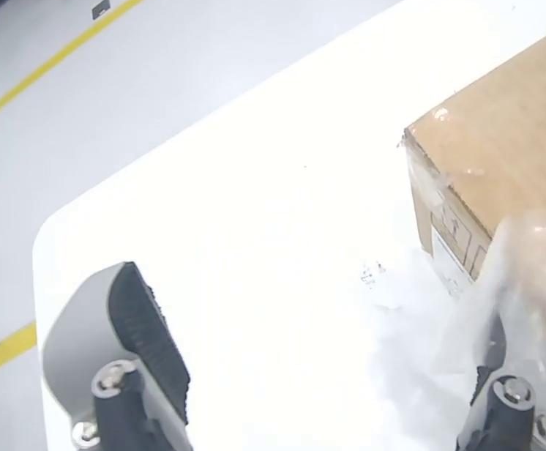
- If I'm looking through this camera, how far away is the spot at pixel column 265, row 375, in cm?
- 31.6 cm
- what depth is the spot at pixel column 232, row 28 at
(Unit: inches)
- 61.1 in
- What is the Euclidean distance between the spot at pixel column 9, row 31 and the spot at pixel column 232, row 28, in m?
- 1.787 m
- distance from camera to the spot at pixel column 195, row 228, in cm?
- 41.8 cm
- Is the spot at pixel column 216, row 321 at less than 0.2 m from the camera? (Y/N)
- N
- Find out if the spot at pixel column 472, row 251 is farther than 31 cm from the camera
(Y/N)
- N
